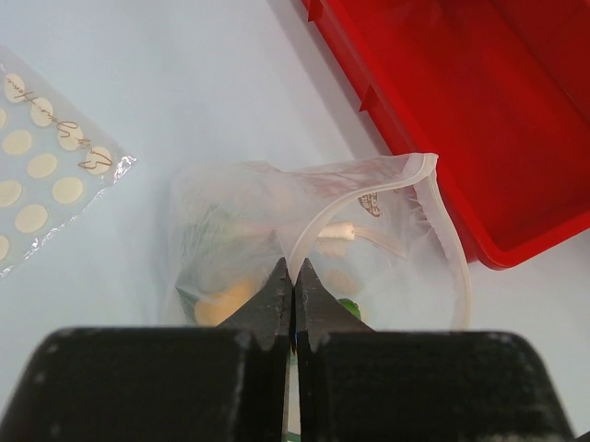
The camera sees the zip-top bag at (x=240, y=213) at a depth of 14.2in.
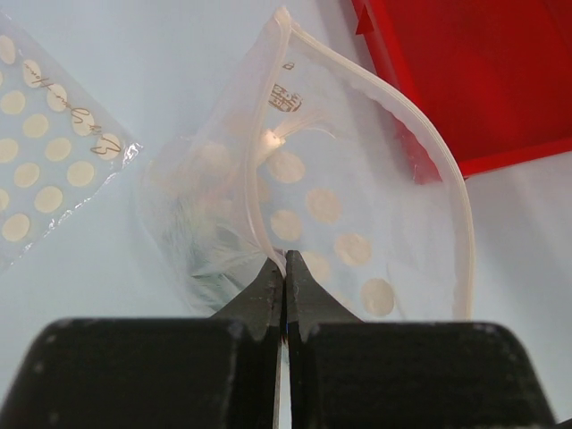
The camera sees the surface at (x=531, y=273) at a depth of 14.8in.
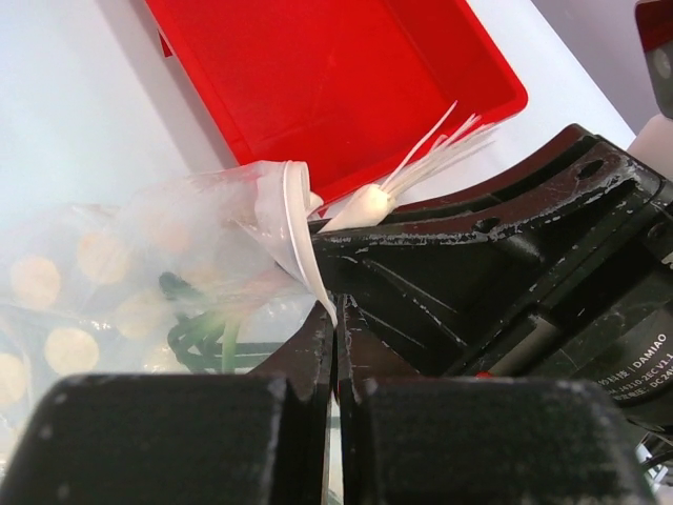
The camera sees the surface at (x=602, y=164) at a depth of 4.8in.
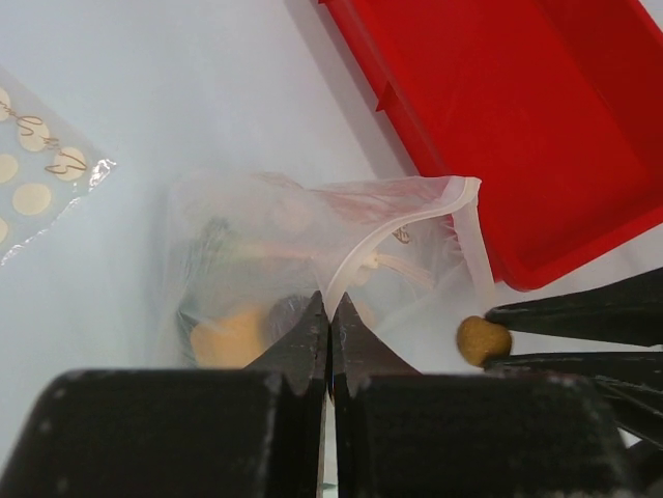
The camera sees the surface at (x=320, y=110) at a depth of 16.1in.
